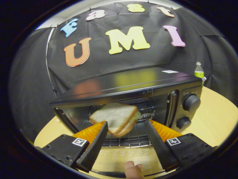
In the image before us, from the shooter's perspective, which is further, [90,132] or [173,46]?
[173,46]

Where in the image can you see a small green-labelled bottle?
(199, 70)

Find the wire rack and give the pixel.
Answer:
(130, 140)

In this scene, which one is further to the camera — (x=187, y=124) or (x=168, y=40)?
(x=168, y=40)

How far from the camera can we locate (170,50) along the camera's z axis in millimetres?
487

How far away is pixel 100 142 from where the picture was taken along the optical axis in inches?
3.53

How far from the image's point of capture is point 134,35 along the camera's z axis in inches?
20.92

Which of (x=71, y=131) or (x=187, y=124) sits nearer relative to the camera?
(x=187, y=124)

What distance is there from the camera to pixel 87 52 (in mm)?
607

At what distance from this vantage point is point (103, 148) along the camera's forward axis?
0.16m

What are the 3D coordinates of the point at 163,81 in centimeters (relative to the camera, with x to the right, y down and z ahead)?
(6.3, -1.4, 10.5)

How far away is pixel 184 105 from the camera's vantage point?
101 mm

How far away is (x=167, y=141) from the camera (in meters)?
0.06

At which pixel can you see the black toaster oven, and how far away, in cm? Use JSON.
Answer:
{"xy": [125, 84], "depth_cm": 12.4}

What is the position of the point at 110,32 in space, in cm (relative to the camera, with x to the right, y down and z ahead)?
(-9.3, -58.6, 55.6)

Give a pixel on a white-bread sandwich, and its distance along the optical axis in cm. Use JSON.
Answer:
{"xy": [115, 115], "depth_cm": 17.0}

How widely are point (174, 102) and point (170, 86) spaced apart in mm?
38

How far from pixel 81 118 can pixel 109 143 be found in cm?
11.5

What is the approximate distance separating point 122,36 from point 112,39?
0.296ft

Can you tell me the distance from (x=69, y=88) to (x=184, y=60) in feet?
3.60

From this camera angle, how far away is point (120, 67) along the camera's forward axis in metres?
0.59
